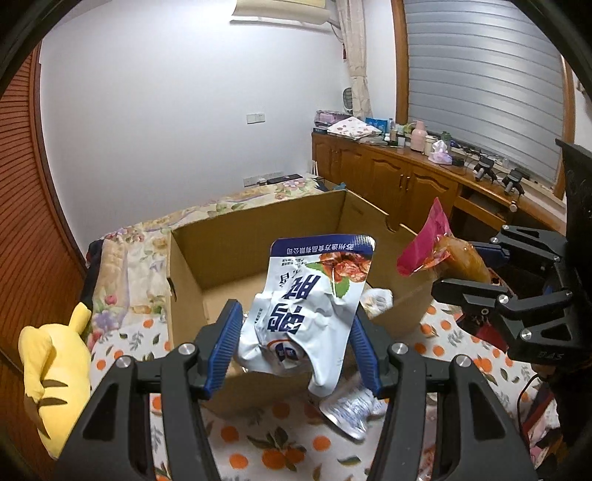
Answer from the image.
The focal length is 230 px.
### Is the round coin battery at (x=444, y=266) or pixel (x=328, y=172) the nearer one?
Round coin battery not visible

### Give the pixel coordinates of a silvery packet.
(x=352, y=411)

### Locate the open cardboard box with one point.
(x=229, y=244)

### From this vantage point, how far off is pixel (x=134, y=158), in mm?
1400 mm

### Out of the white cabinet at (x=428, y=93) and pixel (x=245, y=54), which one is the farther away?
Not in frame

